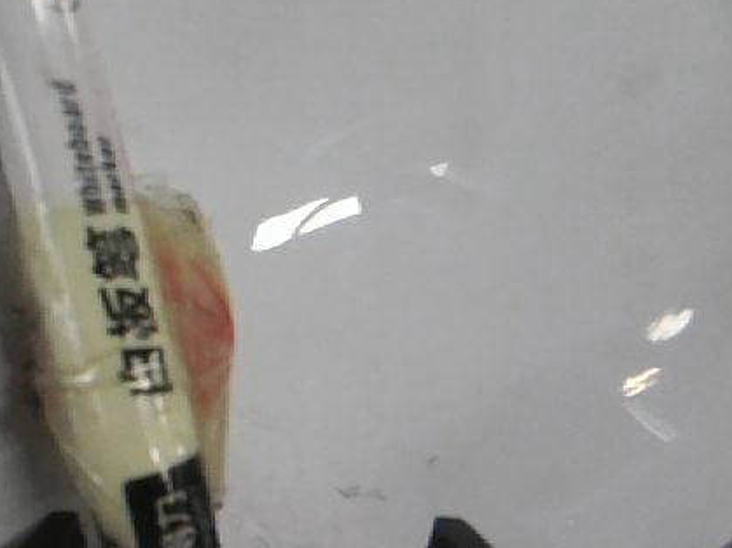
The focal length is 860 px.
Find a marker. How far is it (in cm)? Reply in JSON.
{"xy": [116, 397], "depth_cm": 10.2}
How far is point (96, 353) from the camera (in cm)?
10.1
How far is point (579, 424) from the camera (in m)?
0.20
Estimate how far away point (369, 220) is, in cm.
15.6
